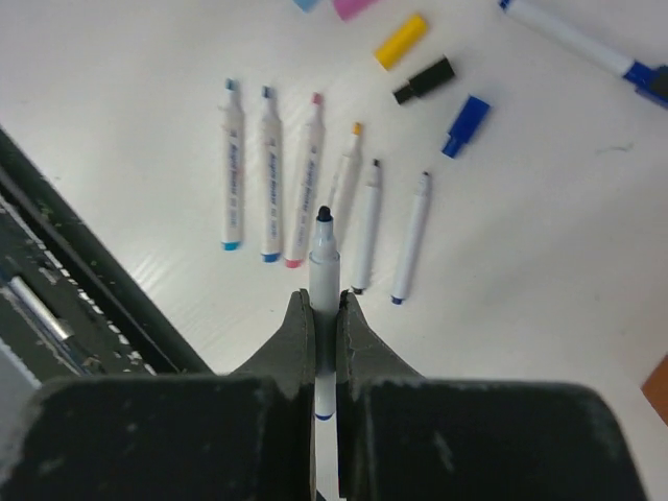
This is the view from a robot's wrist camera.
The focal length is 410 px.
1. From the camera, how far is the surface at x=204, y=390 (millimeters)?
34 mm
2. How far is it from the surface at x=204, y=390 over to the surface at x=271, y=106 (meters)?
0.24 m
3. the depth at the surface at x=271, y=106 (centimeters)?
25 cm
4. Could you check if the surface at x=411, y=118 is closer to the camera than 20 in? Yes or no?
yes
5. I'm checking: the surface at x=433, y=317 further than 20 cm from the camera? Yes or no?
yes
